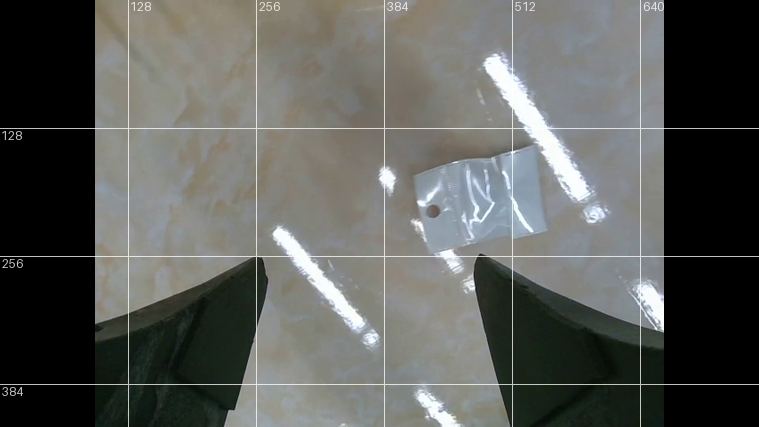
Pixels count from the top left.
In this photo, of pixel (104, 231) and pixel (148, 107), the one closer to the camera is pixel (148, 107).
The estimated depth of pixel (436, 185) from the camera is 7.9 inches.
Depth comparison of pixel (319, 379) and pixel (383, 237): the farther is pixel (319, 379).
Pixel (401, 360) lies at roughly 9.6 inches from the camera.
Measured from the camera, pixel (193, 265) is 9.8 inches away.
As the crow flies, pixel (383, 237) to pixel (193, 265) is 5.6 inches.
